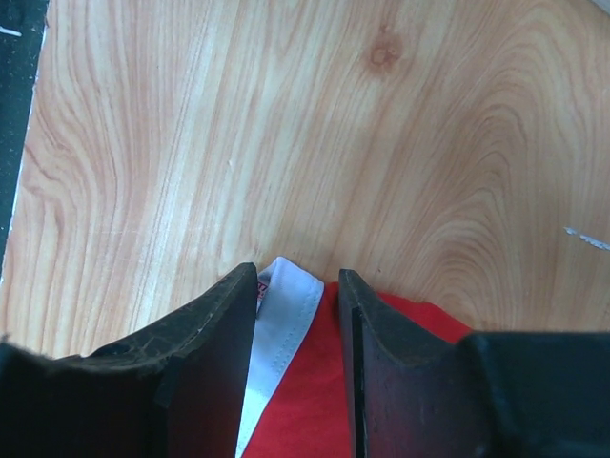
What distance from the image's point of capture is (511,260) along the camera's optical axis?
15.4cm

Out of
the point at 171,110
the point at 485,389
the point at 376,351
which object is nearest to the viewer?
the point at 485,389

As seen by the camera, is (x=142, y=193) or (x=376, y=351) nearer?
(x=376, y=351)

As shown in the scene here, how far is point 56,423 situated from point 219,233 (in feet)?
0.368

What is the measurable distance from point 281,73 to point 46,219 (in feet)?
0.334

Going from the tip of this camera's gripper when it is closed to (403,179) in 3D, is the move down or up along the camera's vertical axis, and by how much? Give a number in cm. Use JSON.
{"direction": "up", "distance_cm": 3.5}

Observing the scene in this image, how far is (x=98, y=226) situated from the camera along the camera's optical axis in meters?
0.152

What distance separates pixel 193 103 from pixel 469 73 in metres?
0.098

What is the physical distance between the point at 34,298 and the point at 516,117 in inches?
7.56

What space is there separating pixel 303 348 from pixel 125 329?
70 mm

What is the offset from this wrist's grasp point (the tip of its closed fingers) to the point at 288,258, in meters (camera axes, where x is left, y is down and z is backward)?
(0.003, -0.006, -0.005)

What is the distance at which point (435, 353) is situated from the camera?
0.235ft

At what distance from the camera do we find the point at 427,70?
0.469 ft

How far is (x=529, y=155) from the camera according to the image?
0.148 meters

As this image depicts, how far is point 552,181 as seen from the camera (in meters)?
0.149

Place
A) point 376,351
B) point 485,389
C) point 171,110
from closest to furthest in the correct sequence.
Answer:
point 485,389
point 376,351
point 171,110

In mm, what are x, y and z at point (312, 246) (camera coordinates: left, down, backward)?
(-3, 7, -154)

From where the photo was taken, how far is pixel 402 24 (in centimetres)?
14.0

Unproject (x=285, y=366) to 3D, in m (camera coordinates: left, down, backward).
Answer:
(0.007, 0.053, -0.157)

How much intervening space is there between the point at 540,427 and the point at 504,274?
0.139 m

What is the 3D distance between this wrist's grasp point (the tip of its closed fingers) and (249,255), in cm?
2.0

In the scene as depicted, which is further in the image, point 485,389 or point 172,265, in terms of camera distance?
point 172,265

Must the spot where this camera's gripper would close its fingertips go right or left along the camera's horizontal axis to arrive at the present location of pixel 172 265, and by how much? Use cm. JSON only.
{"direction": "left", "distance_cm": 4.6}

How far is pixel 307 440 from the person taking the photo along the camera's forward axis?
6.32 inches

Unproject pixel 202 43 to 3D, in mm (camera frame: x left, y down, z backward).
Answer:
(36, -64, -142)

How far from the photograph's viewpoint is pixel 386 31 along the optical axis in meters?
0.141
